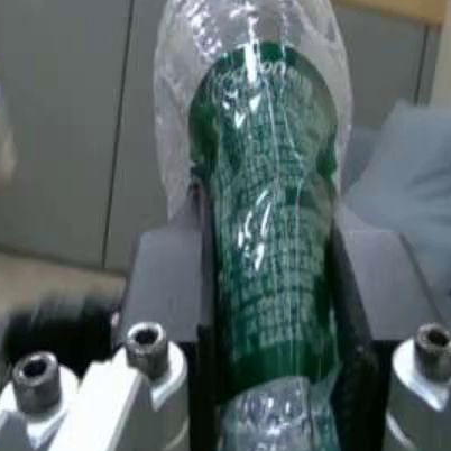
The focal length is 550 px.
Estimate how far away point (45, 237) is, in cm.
192.1
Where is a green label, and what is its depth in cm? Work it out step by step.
Location: (263, 110)
Endpoints: (214, 219), (332, 212)
Apparent size = √((332 - 214)² + (219 - 212)²) = 118 px
True size ≈ 2.4 cm
Distance from the camera = focal length · true size / apparent size = 550 · 2.4 / 118 = 11.2 cm
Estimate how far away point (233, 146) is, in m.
0.118
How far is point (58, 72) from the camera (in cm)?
181.1
